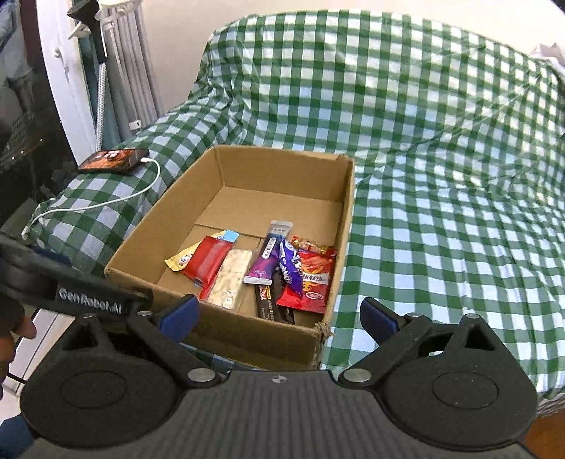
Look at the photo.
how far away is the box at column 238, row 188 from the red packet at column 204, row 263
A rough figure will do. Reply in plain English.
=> Straight-line distance, the red packet at column 204, row 263 to the box at column 238, row 188: 0.24 meters.
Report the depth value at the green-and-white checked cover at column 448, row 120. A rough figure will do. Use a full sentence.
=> The green-and-white checked cover at column 448, row 120 sits 0.57 meters from the camera.
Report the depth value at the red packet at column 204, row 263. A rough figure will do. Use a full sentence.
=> The distance from the camera to the red packet at column 204, row 263 is 0.38 meters.
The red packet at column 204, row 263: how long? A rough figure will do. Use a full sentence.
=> The longest visible dimension of the red packet at column 204, row 263 is 0.08 meters.
